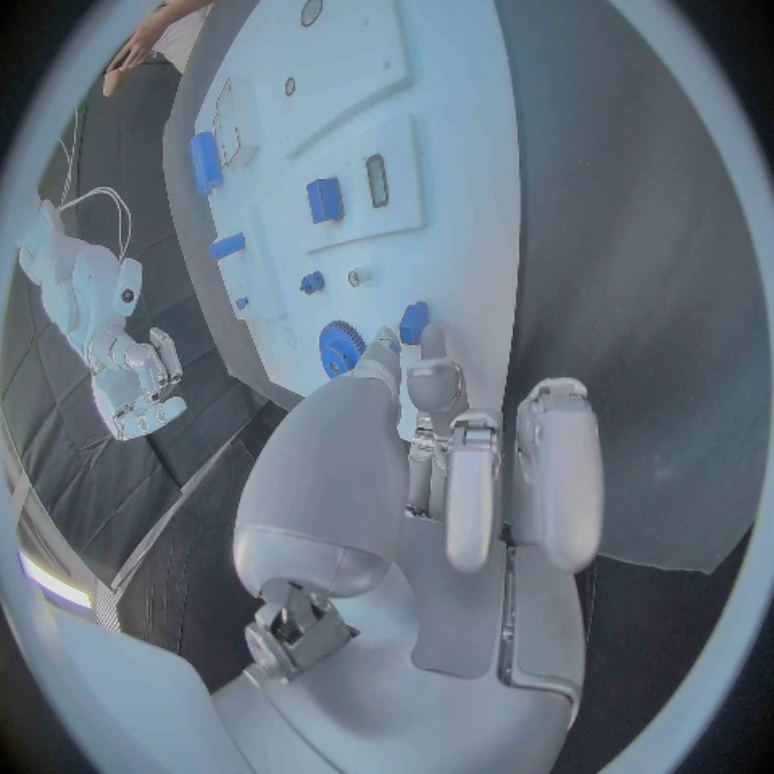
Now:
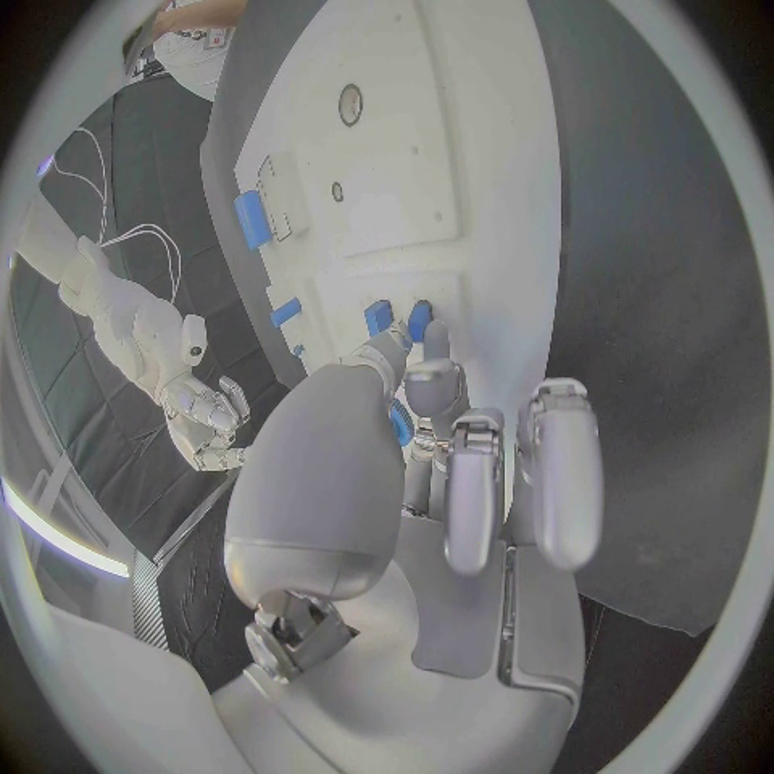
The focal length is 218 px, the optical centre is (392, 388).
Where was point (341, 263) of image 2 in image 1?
[287, 170]
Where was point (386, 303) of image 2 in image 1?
[331, 180]
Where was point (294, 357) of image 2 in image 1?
[242, 331]
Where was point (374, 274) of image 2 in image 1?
[321, 160]
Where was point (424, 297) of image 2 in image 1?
[374, 157]
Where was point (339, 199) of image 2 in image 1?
[291, 92]
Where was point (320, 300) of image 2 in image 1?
[264, 229]
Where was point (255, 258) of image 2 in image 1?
[206, 220]
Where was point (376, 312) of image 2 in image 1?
[319, 183]
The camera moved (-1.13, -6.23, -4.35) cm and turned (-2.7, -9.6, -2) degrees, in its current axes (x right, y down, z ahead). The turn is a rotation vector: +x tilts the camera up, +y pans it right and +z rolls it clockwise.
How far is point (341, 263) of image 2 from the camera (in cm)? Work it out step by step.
In image 1: (287, 170)
Lens distortion: too large to triangulate
Depth by eye ≈ 18.2 cm
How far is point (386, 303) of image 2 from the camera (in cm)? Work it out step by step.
In image 1: (331, 180)
Lens distortion: too large to triangulate
Depth by eye ≈ 15.5 cm
